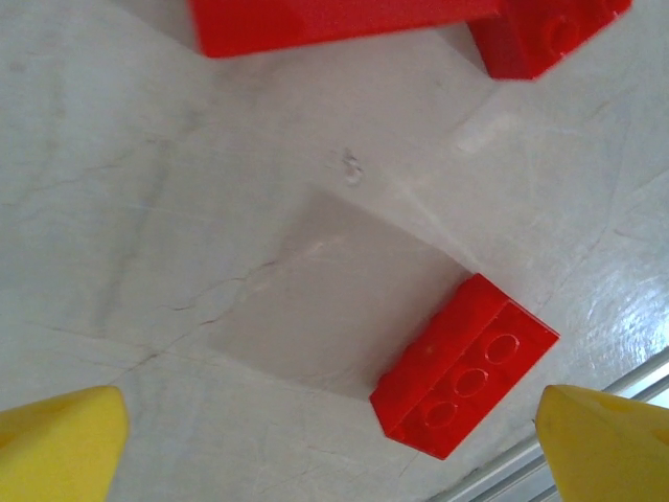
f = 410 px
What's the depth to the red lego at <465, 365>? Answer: around 138 millimetres
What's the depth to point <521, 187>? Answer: around 142 millimetres
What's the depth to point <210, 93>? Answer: around 109 millimetres
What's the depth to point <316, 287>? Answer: around 139 millimetres
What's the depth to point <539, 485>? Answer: around 217 millimetres
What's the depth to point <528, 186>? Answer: around 142 millimetres
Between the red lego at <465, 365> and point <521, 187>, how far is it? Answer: around 64 millimetres
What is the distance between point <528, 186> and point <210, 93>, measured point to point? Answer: around 108 millimetres
